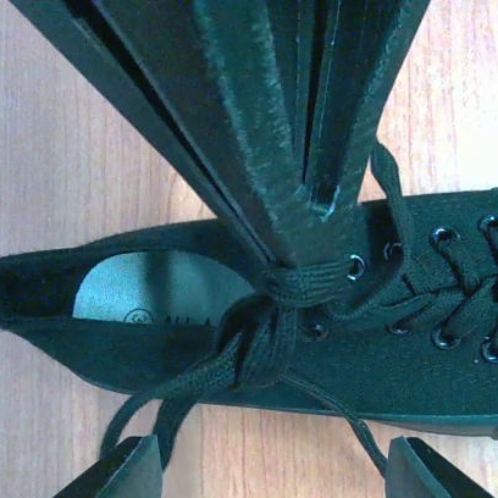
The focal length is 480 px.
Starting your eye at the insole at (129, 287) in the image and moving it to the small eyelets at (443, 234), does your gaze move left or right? right
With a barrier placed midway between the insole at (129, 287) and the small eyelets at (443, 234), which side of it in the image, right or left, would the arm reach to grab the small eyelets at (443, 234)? right
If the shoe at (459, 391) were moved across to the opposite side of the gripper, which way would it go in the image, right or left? left
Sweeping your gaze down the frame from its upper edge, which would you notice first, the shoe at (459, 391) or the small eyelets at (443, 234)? the small eyelets
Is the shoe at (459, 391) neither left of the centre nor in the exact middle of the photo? yes
